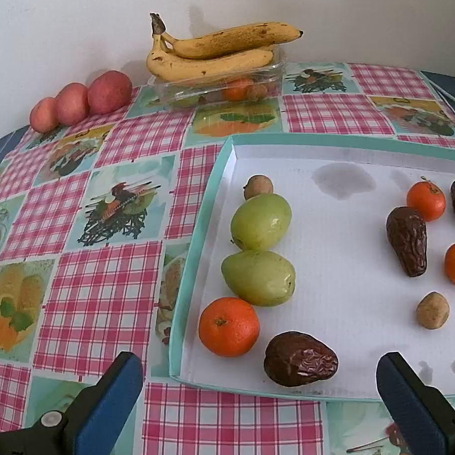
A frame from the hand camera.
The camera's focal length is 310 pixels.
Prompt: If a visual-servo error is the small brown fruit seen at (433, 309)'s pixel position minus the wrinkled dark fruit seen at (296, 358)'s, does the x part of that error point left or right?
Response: Right.

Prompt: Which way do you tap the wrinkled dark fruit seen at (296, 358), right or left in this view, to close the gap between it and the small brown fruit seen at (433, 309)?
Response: Right.

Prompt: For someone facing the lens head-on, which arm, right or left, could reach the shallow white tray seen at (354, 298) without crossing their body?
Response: Left.

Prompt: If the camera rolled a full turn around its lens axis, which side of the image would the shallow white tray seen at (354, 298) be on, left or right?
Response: Right.

